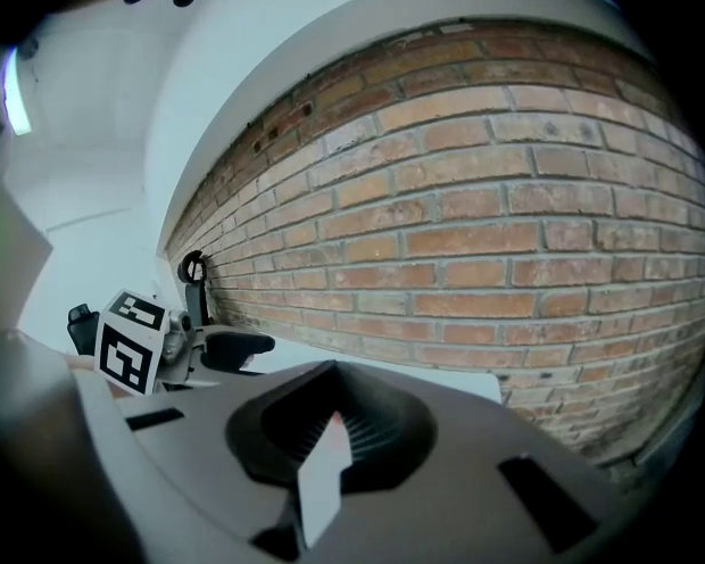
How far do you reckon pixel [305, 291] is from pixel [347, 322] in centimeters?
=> approx. 13.8 cm
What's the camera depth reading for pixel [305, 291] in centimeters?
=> approx. 44.6 cm
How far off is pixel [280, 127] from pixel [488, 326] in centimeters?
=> approx. 63.4 cm
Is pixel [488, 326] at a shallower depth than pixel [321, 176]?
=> yep
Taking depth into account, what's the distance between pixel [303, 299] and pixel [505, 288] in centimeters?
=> approx. 45.4 cm
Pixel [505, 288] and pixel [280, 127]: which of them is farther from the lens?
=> pixel [280, 127]
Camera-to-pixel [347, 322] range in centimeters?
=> approx. 41.2 cm
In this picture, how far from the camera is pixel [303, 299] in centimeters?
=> approx. 46.0 cm
